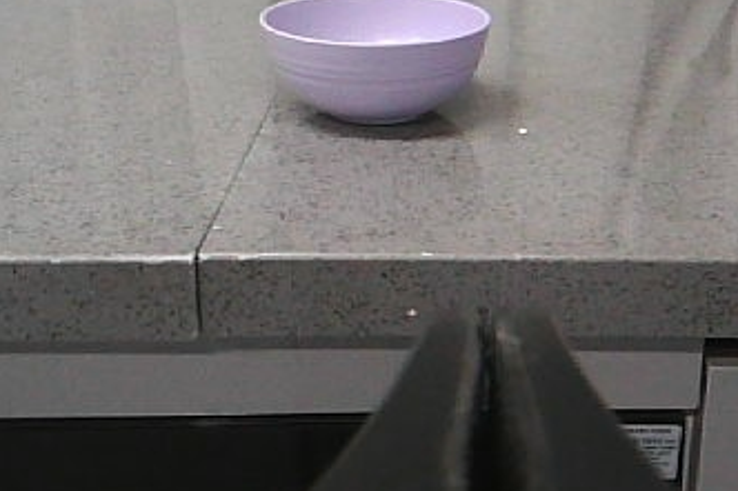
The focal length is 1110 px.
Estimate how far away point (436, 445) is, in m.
0.088
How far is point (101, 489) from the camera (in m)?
0.527
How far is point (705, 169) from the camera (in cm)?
58.9
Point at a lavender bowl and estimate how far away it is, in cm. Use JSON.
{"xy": [370, 58], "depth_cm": 59.1}
